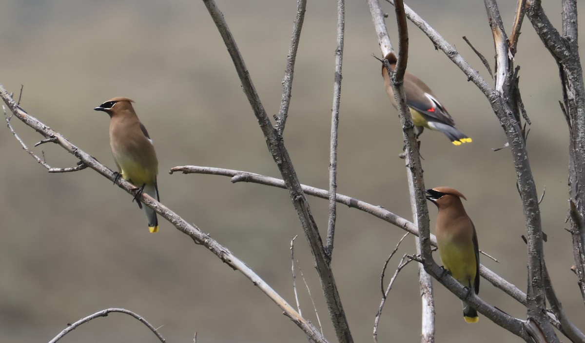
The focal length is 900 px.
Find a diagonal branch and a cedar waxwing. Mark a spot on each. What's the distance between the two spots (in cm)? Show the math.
Diagonal branch: pixel (351, 204), depth ≈ 86.9 cm
Cedar waxwing: pixel (133, 152), depth ≈ 104.9 cm
Offset in the image plane ≈ 24.8 cm
Depth offset = 104.9 - 86.9 = 18.0 cm
Total distance = √(offset in the image plane² + depth offset²) = √(24.8² + 18.0²) = 30.6 cm
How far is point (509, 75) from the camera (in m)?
0.707
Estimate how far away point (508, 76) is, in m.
0.708
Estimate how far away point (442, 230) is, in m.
0.951
